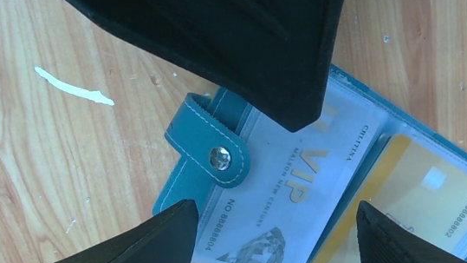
Which direction, left or right, do you sweep the yellow card located at (427,193) to get it farther from the gripper, as the camera sees it? right
Someone faces the lens and wants the white VIP card located at (264,220). Starting from the yellow card located at (427,193), which way should they reach, their left or right? right
